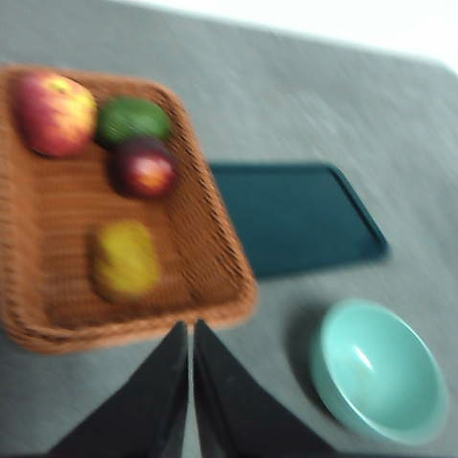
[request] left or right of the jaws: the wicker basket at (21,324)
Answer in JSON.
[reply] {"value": "left"}
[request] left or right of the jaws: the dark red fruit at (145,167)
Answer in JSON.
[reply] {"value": "left"}
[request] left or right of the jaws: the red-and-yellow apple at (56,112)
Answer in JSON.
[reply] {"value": "left"}
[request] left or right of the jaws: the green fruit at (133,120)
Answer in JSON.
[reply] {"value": "left"}
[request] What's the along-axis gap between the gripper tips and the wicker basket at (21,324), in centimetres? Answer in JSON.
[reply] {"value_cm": 13.6}
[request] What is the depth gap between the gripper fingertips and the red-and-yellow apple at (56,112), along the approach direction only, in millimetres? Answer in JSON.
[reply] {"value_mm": 297}
